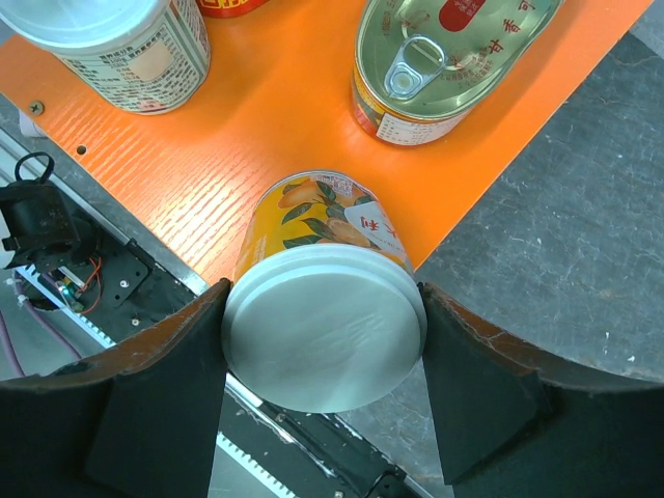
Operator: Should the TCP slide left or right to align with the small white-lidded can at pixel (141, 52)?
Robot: That's left.
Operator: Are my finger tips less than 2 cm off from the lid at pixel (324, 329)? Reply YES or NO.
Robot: NO
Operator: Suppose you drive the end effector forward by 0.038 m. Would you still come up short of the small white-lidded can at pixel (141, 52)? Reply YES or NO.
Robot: YES
